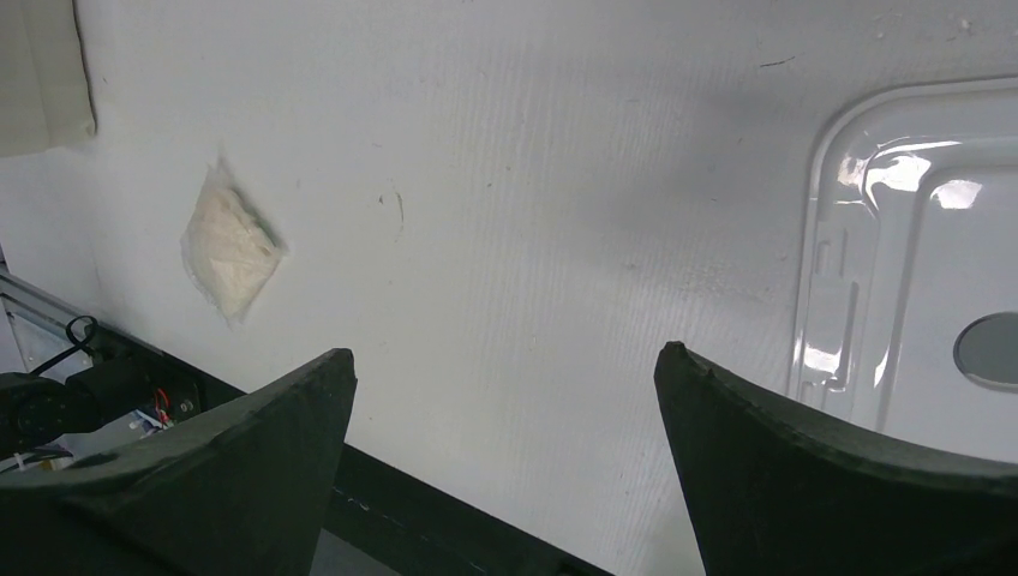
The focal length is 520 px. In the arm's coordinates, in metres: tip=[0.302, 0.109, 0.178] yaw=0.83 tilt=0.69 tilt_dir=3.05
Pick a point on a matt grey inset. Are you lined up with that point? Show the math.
Matt grey inset: at (987, 341)
Spot straight below the gripper: (633, 230)
Offset right in the image ≈ 0.159 m
Offset up in the image ≈ -0.028 m
Image right, in the arm's axes = (cos(yaw), sin(yaw)) = (cos(0.83), sin(0.83)) = (0.675, 0.738)
Image up, in the arm's axes = (-sin(yaw), cos(yaw)) = (-0.738, 0.675)
Move = offset right × image right + offset up × image up = 0.159 × (0.675, 0.738) + (-0.028) × (-0.738, 0.675) = (0.128, 0.098) m
New position = tip + move = (0.302, 0.109) + (0.128, 0.098) = (0.430, 0.207) m
Length of the move = √(0.128² + 0.098²) = 0.161 m
Lined up (within 0.02 m)? 0.161 ≥ 0.02, so no
